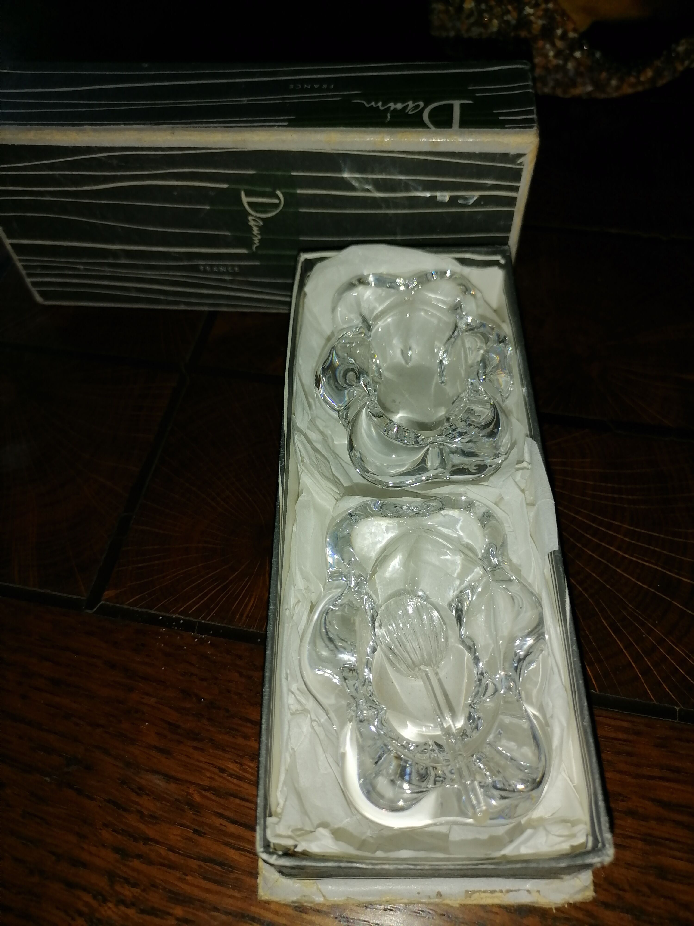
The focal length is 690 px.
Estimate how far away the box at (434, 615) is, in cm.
23.8
